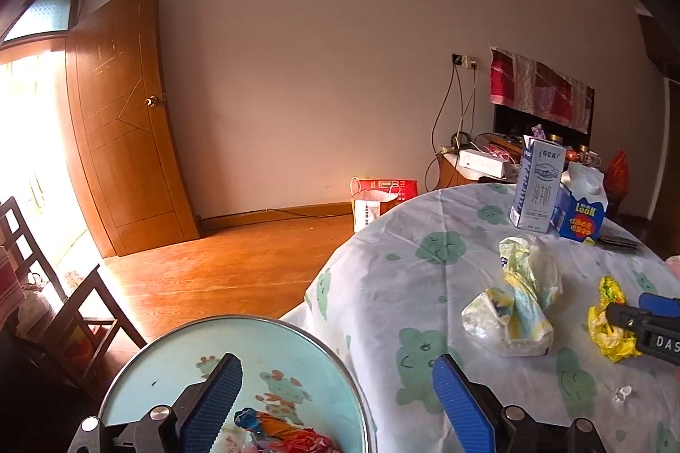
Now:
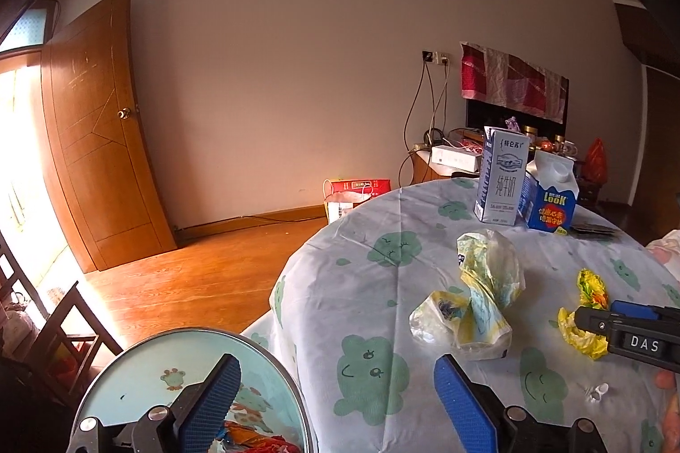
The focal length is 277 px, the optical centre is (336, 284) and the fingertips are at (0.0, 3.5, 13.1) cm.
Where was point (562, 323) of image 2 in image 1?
[593, 323]
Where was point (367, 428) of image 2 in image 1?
[428, 417]
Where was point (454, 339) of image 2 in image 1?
[505, 334]
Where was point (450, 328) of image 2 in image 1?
[502, 324]
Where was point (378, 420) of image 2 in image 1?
[438, 409]
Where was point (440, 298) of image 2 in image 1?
[491, 296]
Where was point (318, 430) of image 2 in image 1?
[379, 419]
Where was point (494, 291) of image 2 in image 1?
[536, 293]
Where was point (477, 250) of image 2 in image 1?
[518, 253]
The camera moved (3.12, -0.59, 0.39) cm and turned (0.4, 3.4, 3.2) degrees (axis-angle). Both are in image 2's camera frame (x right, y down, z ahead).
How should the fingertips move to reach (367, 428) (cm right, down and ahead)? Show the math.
Same point in image 1: (428, 417)
Lens distortion: too large to triangulate
Depth by eye ≈ 13.9 cm
Right of the camera ≈ 1.7 cm
Down from the camera ≈ 8.1 cm
From the fingertips = (right, down, depth) - fingertips = (1.7, 8.1, 13.9) - (0.0, 3.5, 13.1) = (1.7, 4.6, 0.8) cm
Between the fingers? no
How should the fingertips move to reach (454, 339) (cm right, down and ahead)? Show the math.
Same point in image 1: (505, 334)
Lens distortion: too large to triangulate
Depth by eye ≈ 16.3 cm
Right of the camera ≈ 7.5 cm
Down from the camera ≈ 3.5 cm
From the fingertips = (right, down, depth) - fingertips = (7.5, 3.5, 16.3) - (0.0, 3.5, 13.1) = (7.5, 0.0, 3.2) cm
Between the fingers? no
